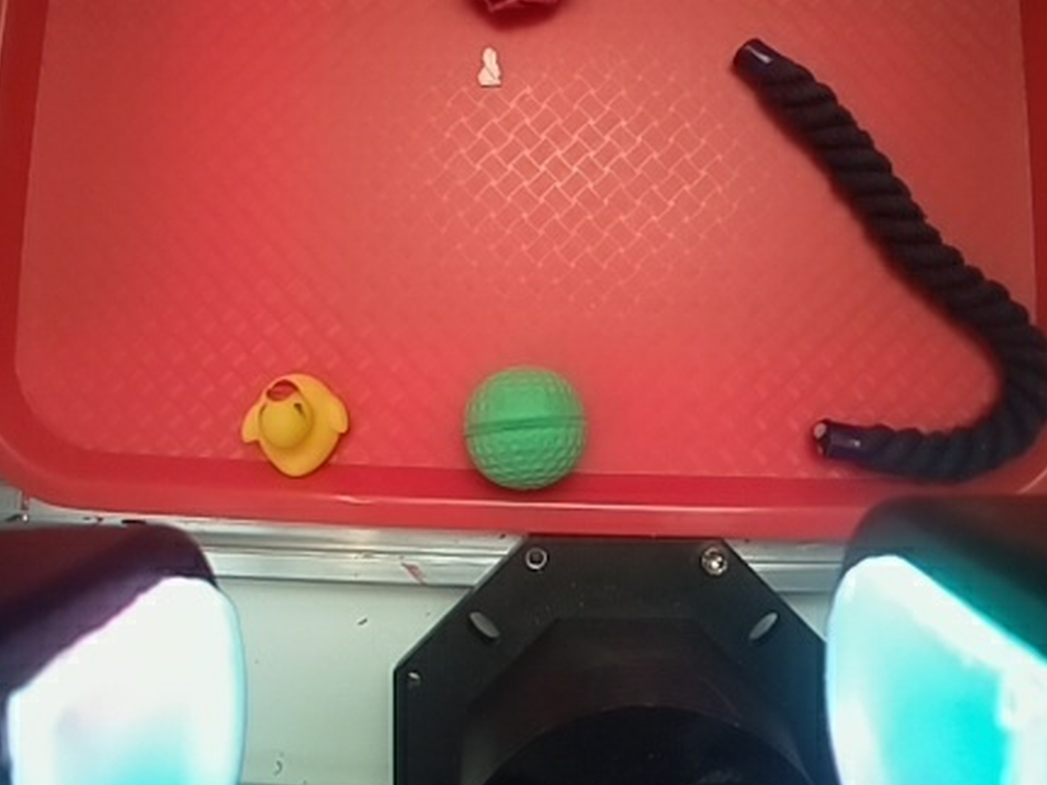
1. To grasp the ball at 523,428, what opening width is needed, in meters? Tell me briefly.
For the ball at 523,428, the width is 0.039 m.
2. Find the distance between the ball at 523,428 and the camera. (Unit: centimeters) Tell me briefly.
The ball at 523,428 is at a depth of 26.1 cm.
